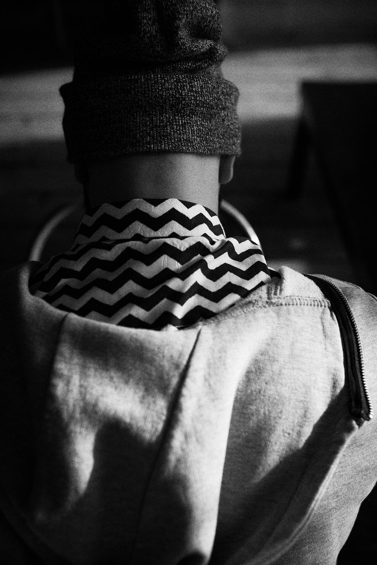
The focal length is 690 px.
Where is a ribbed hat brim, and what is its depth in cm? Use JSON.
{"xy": [150, 115], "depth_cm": 72.6}
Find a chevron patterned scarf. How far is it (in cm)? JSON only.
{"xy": [151, 266], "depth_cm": 65.6}
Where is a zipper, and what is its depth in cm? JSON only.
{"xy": [348, 349], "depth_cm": 65.0}
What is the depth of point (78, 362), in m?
0.61
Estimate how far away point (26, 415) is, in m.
0.64
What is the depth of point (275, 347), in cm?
62.9
